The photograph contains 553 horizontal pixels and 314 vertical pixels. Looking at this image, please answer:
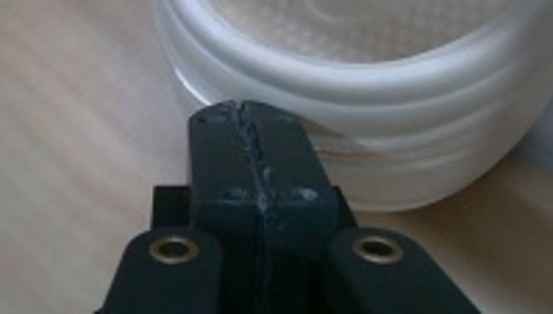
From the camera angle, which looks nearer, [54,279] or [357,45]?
[357,45]

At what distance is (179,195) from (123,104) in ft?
0.28

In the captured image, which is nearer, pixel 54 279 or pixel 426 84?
pixel 426 84

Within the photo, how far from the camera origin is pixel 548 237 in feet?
0.48

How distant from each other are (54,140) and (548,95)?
0.13m

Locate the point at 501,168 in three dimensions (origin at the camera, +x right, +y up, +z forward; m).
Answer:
(0.053, -0.002, 0.153)

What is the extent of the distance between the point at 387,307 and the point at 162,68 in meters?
0.12

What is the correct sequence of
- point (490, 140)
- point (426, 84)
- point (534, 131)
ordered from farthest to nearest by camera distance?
point (534, 131), point (490, 140), point (426, 84)

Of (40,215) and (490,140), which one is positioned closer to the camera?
(490,140)

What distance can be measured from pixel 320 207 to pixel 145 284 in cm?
2.6

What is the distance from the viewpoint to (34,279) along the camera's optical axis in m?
0.15

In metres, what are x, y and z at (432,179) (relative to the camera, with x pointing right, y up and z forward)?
(0.030, -0.004, 0.125)

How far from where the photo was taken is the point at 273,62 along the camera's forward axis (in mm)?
107

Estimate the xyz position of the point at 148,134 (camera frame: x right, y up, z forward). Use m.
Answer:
(-0.036, 0.006, 0.165)

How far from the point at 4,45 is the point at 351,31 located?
4.57 inches

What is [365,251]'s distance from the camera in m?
0.08

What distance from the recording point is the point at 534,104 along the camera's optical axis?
0.421 ft

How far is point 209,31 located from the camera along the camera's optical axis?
0.373ft

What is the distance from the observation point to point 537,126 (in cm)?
14.8

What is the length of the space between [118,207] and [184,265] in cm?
9.4

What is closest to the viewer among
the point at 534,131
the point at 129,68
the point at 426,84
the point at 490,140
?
the point at 426,84

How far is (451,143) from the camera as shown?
114mm

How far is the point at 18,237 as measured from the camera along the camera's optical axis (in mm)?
156
